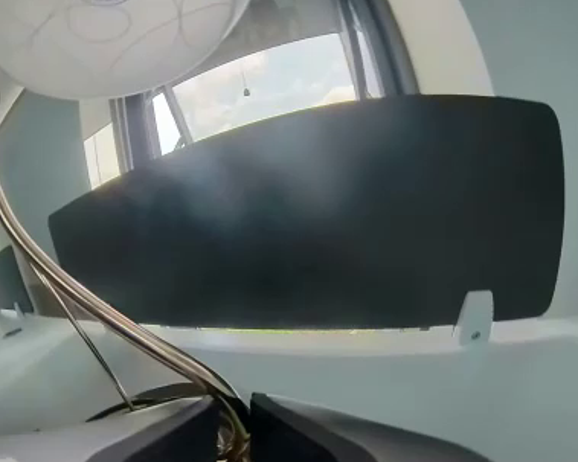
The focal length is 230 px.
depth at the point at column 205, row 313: 11.0 inches.
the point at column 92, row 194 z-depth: 11.4 inches.
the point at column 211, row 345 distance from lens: 10.6 inches.
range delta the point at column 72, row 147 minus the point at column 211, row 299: 10.0 inches.
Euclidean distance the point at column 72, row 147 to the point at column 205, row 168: 26.0 inches.
